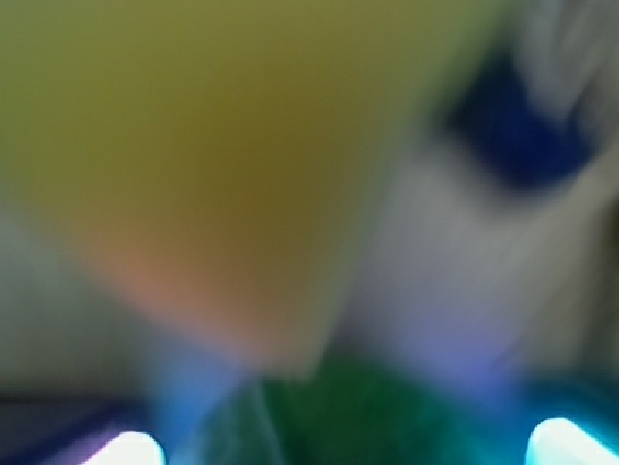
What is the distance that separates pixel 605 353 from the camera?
8.0 centimetres

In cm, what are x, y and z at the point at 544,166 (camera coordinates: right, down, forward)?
(4.0, -1.1, 7.8)

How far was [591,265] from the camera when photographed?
0.079 metres

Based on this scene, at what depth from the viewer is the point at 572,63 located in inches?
3.04

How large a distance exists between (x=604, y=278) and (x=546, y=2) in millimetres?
48

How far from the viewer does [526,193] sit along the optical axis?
0.258 feet

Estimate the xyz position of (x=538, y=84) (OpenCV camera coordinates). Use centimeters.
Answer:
(3.9, -2.5, 7.8)

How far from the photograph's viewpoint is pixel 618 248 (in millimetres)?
79

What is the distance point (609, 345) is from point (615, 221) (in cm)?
2.2

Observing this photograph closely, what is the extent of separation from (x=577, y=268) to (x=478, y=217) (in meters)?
0.020

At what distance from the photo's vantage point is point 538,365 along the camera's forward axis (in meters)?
0.081

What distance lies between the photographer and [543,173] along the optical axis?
78 mm

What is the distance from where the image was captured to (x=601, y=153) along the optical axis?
78 millimetres

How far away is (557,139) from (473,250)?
0.023 meters

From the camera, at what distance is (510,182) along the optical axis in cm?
7.9

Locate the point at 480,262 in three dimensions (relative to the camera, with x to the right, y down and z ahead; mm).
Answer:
(30, 5, 80)
